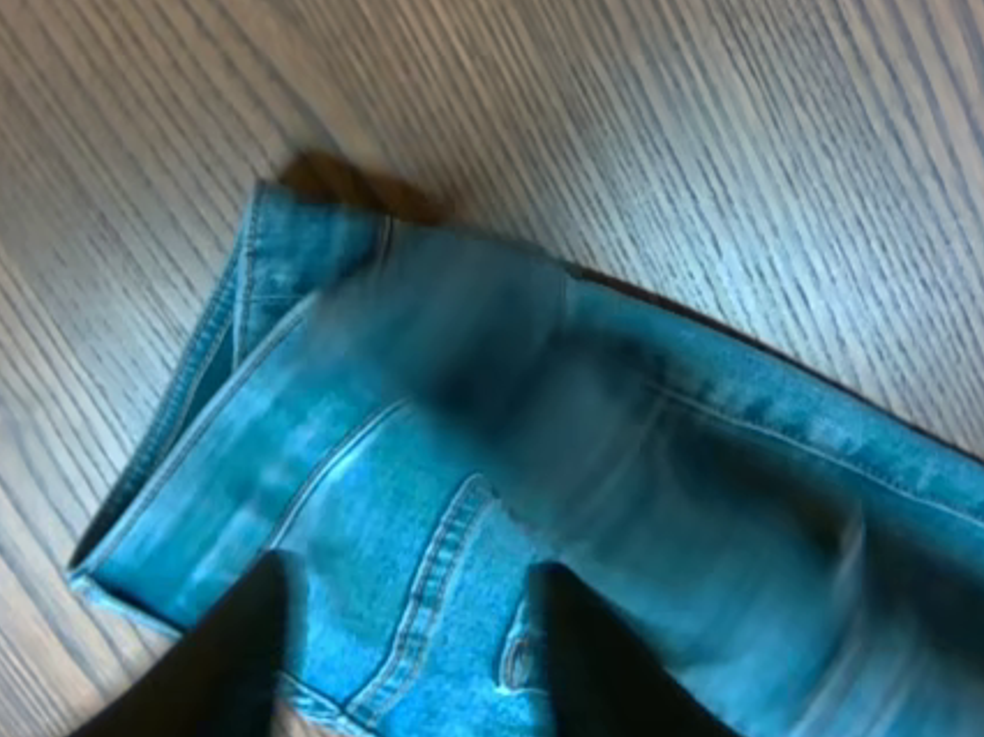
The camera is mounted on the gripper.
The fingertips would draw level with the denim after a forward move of 10.7 cm.
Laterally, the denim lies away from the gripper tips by 0.8 cm to the right.
